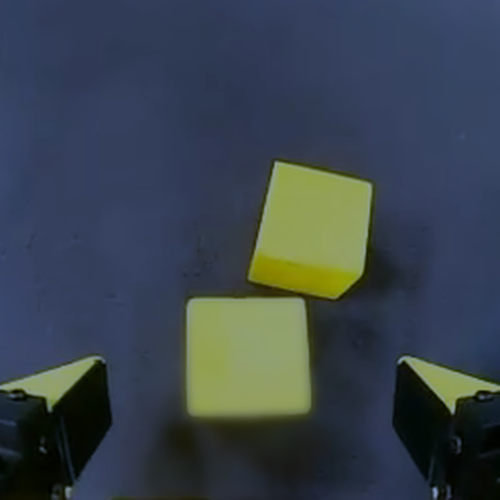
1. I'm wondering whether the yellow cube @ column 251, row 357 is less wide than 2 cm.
no
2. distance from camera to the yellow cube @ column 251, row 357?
approximately 10.0 cm
